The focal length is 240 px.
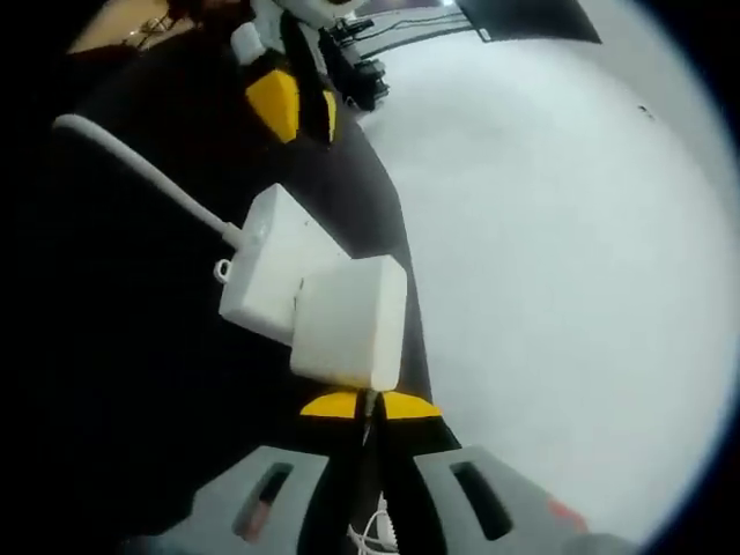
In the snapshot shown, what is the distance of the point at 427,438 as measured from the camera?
68 mm

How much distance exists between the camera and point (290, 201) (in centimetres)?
16.3

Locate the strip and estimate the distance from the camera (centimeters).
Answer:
[266,272], 12.6 centimeters

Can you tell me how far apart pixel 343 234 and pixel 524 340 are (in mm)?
485

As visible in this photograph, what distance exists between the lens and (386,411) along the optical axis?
0.09 m

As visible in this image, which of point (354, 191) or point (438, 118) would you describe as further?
point (438, 118)

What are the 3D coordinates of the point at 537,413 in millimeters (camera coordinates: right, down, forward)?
(386, 311, 411)

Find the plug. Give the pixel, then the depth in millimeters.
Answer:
(347, 324), 113 millimeters

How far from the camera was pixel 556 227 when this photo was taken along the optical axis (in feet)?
1.74

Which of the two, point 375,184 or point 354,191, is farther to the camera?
point 375,184

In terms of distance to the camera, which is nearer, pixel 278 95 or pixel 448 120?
pixel 278 95

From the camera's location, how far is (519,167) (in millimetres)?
638

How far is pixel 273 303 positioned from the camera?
5.06 inches

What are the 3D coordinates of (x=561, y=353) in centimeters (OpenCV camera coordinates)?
(45.1, 17.4, 43.4)

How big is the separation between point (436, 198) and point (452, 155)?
0.684ft

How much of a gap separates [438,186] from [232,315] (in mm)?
767

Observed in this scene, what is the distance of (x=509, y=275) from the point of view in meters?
0.56

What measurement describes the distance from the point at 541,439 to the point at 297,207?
659 mm

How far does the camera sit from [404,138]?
0.91m
